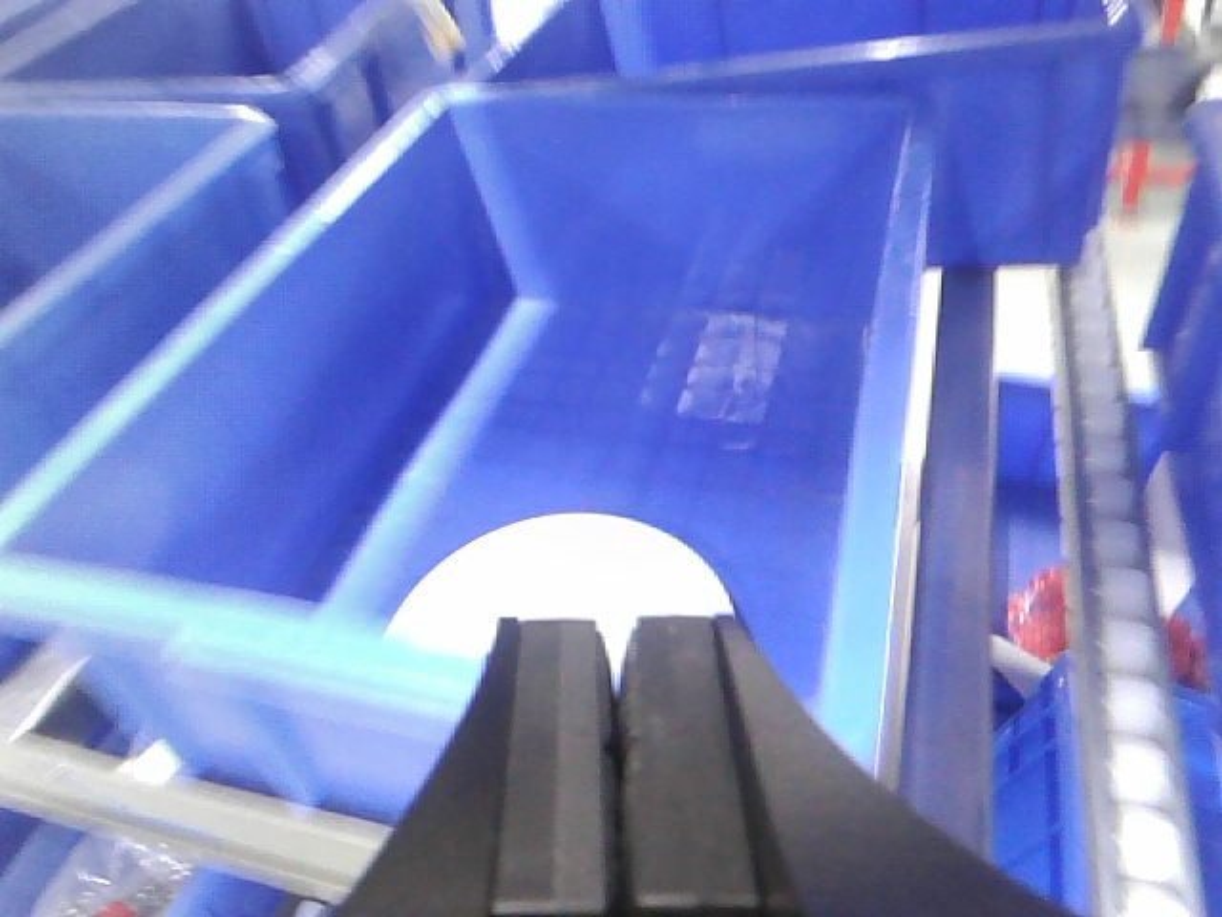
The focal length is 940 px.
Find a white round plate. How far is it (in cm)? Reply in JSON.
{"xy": [554, 570], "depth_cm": 51.1}
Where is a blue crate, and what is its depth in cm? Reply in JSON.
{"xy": [632, 327], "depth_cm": 76.0}
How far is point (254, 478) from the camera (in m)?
0.524
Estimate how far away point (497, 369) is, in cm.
72.7
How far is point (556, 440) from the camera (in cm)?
65.6
